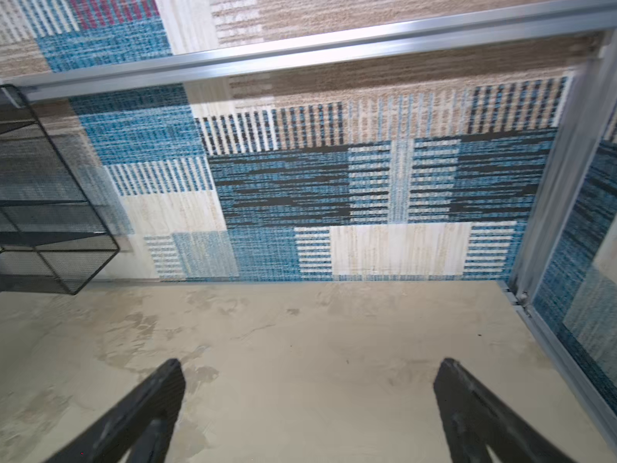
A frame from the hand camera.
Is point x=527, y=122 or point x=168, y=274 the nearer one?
Point x=527, y=122.
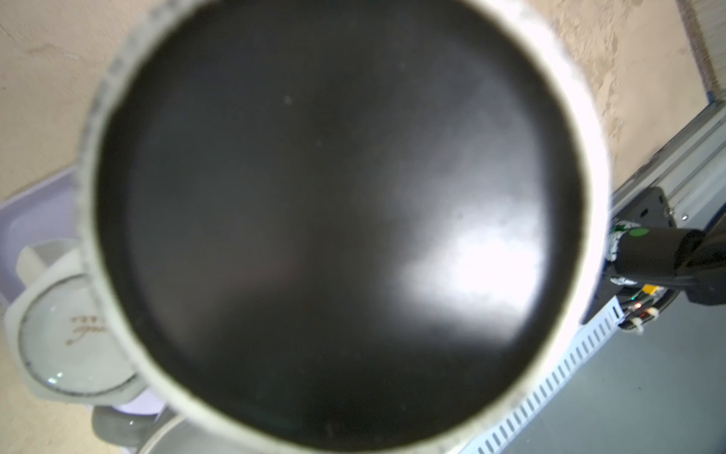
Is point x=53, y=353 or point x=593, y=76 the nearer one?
Point x=53, y=353.
